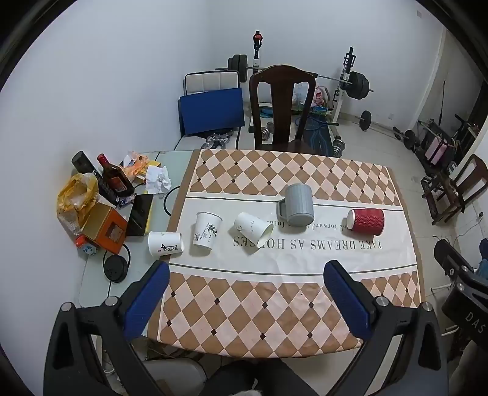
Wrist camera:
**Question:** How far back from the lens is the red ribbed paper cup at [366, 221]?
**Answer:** About 46.5 cm.

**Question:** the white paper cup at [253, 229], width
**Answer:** Approximately 5.9 cm.

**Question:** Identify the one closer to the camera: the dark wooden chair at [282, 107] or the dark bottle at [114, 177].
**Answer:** The closer one is the dark bottle.

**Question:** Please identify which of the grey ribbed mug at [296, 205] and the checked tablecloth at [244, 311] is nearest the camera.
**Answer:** The closer one is the checked tablecloth.

